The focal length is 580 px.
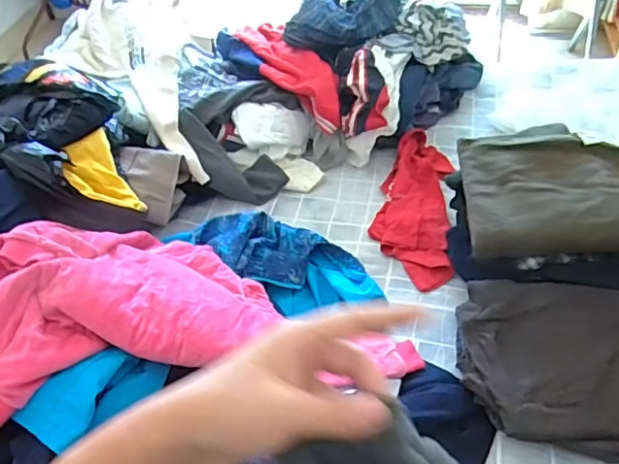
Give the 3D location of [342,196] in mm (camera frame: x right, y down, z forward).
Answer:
(71, -77, 1270)

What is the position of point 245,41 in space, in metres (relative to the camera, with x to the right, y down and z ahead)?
(-0.150, -0.445, 1.357)

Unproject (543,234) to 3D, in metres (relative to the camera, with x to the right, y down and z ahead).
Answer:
(0.361, 0.004, 0.916)

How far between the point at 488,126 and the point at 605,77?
351mm

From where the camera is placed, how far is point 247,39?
4.471ft

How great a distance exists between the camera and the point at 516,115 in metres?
1.344

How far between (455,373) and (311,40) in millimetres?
776

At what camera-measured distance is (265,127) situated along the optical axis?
4.047ft

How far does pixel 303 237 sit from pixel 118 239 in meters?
0.333

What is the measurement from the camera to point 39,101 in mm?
1034

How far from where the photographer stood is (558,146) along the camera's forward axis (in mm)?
1027

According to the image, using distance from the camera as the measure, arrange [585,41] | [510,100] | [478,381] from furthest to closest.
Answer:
1. [585,41]
2. [510,100]
3. [478,381]

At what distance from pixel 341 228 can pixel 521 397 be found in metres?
0.481

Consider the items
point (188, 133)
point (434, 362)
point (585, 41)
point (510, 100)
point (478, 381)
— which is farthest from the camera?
point (585, 41)

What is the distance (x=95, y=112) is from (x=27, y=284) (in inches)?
15.51

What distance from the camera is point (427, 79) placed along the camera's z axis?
1342mm

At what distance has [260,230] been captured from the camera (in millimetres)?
1071

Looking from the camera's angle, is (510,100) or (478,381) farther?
(510,100)

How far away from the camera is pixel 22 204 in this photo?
3.007 ft

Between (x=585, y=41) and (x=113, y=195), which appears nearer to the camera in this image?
(x=113, y=195)

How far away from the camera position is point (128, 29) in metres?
1.263

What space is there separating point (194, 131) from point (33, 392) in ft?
2.043

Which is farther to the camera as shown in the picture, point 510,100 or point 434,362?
point 510,100
